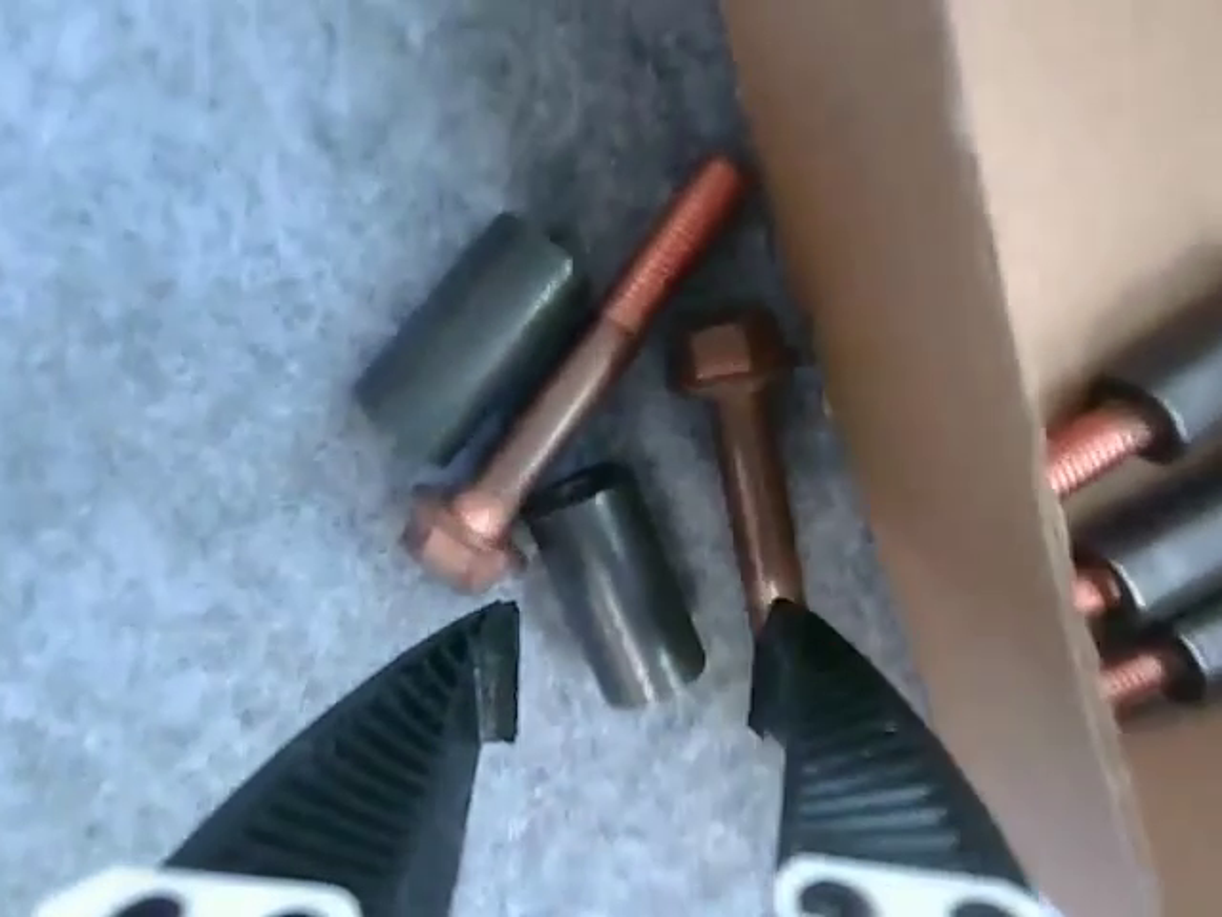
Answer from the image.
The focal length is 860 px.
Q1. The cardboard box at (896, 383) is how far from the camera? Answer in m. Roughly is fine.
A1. Somewhere near 0.10 m.

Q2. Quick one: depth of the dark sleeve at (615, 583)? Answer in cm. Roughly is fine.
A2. It's 13 cm away.

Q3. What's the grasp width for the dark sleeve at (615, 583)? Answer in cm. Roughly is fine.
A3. Roughly 2 cm.

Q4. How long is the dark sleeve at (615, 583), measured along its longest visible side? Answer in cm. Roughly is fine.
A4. That's around 4 cm.

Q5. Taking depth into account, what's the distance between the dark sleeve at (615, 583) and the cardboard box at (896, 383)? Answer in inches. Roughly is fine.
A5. Around 2 in, point to point.

